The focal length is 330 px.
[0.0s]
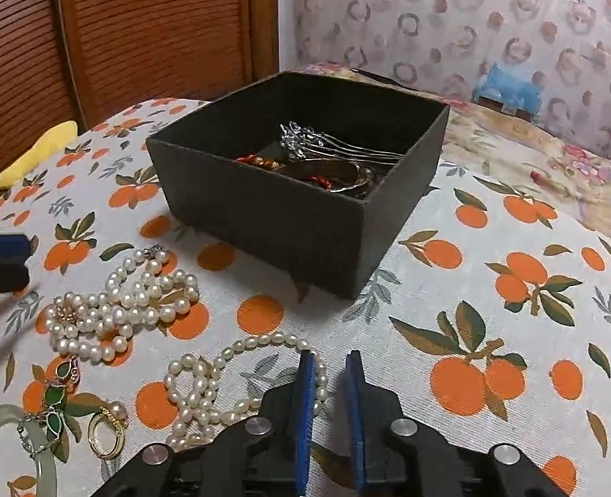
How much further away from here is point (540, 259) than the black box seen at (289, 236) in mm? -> Approximately 22 mm.
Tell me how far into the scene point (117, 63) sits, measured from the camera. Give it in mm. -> About 732 mm.
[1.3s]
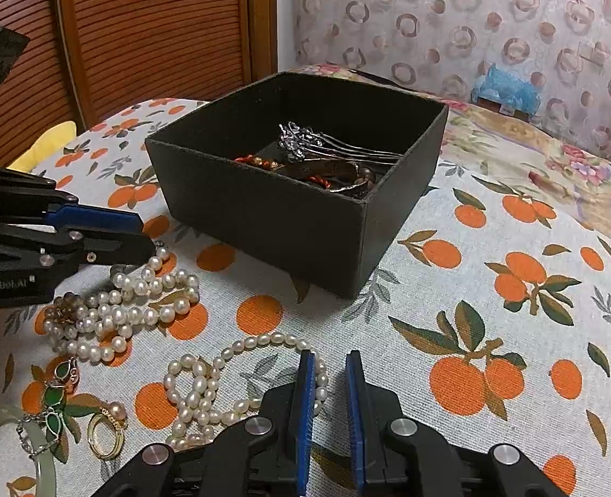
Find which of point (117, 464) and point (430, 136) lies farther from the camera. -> Point (430, 136) is the more distant one.
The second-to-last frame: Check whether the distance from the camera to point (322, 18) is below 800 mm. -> no
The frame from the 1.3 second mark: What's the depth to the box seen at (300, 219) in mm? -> I'd estimate 131 mm.
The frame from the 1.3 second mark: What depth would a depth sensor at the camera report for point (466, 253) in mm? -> 169 mm or so.
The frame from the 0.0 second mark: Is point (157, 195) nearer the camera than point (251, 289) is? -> no
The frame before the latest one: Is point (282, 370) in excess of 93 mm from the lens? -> yes
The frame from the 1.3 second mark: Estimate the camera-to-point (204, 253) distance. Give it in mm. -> Close to 177 mm.
